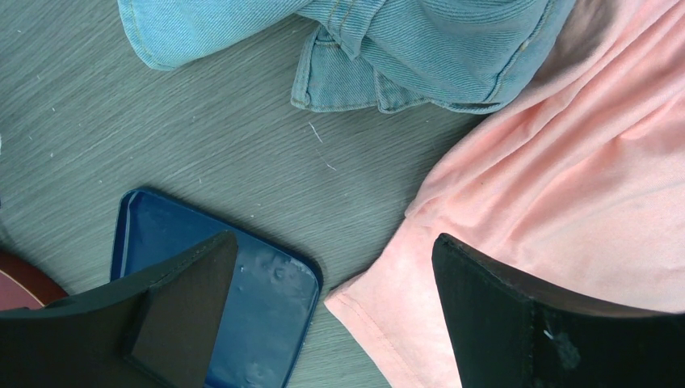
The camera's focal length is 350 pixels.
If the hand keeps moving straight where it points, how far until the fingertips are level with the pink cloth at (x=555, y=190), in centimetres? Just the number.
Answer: 5.5
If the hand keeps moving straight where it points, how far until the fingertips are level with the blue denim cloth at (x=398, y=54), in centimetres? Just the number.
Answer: 6.7
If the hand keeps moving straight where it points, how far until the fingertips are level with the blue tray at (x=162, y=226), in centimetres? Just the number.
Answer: 9.2
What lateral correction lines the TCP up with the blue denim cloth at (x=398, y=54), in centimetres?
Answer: right 3.0
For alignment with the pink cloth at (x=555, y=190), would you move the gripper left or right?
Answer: right
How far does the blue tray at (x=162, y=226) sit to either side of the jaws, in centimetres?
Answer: left 14.8
